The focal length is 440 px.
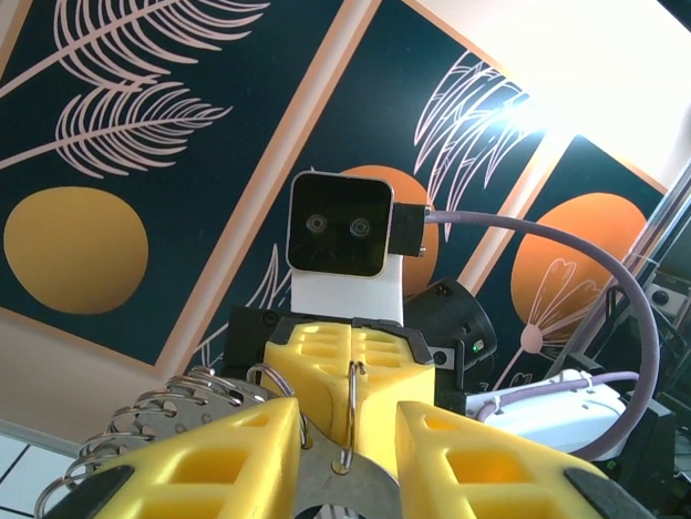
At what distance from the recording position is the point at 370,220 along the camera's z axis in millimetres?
184

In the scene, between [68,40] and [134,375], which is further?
[134,375]

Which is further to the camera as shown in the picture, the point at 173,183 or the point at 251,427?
the point at 173,183

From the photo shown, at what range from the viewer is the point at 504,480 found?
7.2cm

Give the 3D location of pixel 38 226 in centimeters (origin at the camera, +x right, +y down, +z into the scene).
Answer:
(-40.0, -4.2, 56.0)

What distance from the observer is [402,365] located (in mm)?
126

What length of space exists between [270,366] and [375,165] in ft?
1.737

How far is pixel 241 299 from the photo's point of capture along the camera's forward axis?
63.6 centimetres

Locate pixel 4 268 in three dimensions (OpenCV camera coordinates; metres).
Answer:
(-0.448, 0.012, 0.565)

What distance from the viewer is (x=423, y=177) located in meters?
0.638

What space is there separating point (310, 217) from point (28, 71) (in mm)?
534

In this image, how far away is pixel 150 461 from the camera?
0.065 metres

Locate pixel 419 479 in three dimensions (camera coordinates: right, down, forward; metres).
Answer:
(0.012, 0.035, 0.070)

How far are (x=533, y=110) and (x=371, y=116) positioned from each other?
0.244 metres

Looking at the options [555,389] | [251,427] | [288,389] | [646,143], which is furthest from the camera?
[646,143]

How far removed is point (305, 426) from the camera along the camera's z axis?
102 mm

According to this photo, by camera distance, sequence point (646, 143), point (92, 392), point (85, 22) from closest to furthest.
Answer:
1. point (85, 22)
2. point (92, 392)
3. point (646, 143)

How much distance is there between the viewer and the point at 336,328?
0.507ft

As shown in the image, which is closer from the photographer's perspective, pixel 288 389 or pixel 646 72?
pixel 288 389

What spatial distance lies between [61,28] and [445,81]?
1.591 feet

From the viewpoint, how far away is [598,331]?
0.720m

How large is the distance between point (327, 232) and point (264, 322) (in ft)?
0.149

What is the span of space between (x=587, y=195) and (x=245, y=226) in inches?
21.00
